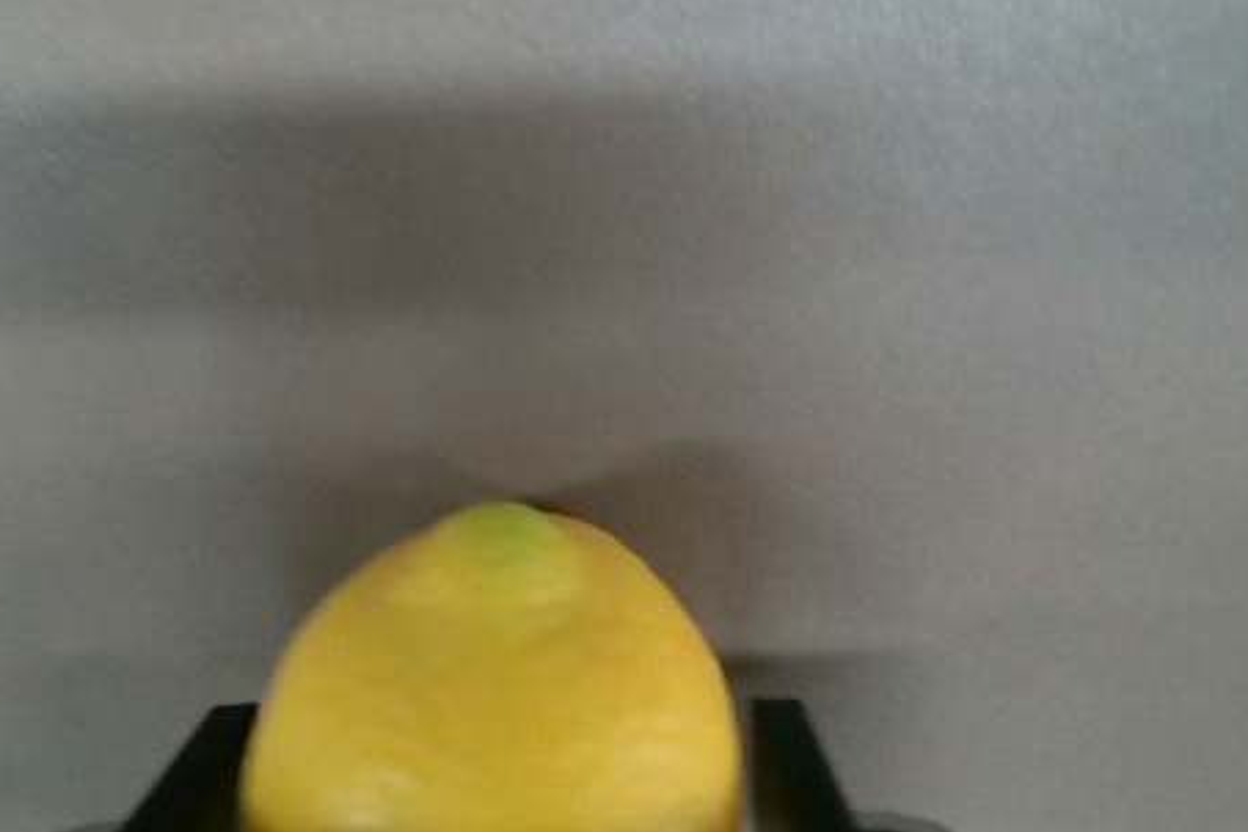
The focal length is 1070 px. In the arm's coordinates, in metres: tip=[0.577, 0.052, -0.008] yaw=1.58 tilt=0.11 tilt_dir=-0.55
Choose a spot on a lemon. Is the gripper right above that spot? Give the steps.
Lemon: at (494, 761)
Where the gripper would land: (508, 731)
Error right in the picture ≈ 0.004 m
Error up in the picture ≈ 0.025 m, ignoring height (the point only appears below the landing spot because of the viewpoint)
Picture right, in the arm's axes = (cos(yaw), sin(yaw)) = (cos(1.58), sin(1.58)) = (-0.009, 1.000)
Picture up, in the arm's axes = (-sin(yaw), cos(yaw)) = (-1.000, -0.009)
Move = error right × picture right + error up × picture up = 0.004 × (-0.009, 1.000) + 0.025 × (-1.000, -0.009) = (-0.025, 0.004) m
New position = tip + move = (0.577, 0.052) + (-0.025, 0.004) = (0.552, 0.056) m
Distance to move = √((-0.025)² + 0.004²) = 0.025 m
Lined up (within 0.02 m)? 0.025 ≥ 0.02, so no
